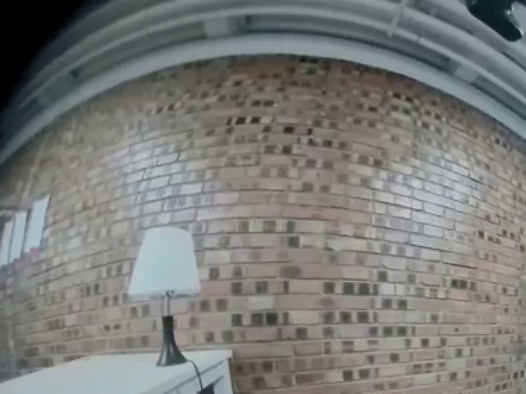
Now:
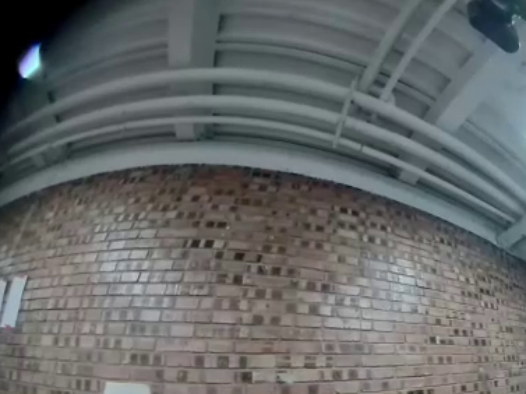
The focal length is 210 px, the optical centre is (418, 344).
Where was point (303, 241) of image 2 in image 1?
[355, 118]
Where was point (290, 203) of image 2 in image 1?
[341, 85]
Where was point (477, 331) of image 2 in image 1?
[524, 238]
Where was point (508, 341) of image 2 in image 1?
out of view
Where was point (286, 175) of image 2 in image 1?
[335, 61]
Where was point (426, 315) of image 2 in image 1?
[476, 208]
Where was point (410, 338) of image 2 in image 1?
[460, 227]
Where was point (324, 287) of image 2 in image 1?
[376, 162]
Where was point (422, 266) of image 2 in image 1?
[475, 160]
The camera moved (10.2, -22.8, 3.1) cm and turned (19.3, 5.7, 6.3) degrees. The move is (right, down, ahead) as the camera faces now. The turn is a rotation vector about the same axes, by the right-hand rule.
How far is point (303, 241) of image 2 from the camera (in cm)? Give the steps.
In image 1: (355, 118)
Lens distortion: too large to triangulate
Estimated depth ≈ 94.4 cm
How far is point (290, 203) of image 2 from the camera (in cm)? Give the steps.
In image 1: (341, 85)
Lens distortion: too large to triangulate
Estimated depth ≈ 94.0 cm
